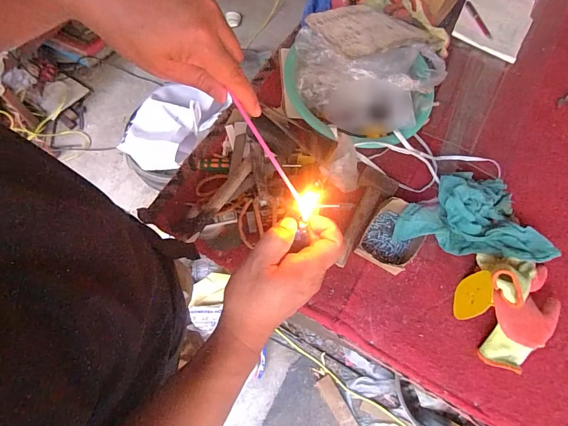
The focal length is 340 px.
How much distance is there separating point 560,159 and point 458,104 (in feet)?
0.906

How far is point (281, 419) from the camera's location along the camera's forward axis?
132.7 cm

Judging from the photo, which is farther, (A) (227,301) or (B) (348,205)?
(B) (348,205)

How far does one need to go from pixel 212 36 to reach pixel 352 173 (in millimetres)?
502

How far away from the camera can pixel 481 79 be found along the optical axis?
893 mm

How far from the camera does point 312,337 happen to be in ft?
4.680

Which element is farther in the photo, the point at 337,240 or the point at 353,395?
the point at 353,395

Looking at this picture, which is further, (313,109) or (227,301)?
(313,109)

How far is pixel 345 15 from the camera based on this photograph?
2.537 ft

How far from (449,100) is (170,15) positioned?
78.2 centimetres

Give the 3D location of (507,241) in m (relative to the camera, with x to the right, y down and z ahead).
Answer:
(0.445, 0.057, 0.682)

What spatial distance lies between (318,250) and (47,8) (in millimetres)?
318

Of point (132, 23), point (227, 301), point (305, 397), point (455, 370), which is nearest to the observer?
point (132, 23)

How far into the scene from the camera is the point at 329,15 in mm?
771

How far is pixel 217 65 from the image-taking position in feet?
1.012

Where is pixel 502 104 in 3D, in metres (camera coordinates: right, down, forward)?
(0.556, -0.277, 0.870)

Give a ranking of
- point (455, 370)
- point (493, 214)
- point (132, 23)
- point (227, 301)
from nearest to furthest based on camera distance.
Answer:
point (132, 23) < point (227, 301) < point (455, 370) < point (493, 214)

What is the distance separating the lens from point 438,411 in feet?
4.245

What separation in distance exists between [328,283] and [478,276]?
28.2 cm

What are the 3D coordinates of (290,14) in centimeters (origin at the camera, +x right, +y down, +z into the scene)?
(4.0, -119.2, 205.5)

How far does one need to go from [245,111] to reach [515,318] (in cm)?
60.2

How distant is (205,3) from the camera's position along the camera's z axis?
0.951 ft

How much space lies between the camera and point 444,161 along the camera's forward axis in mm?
783
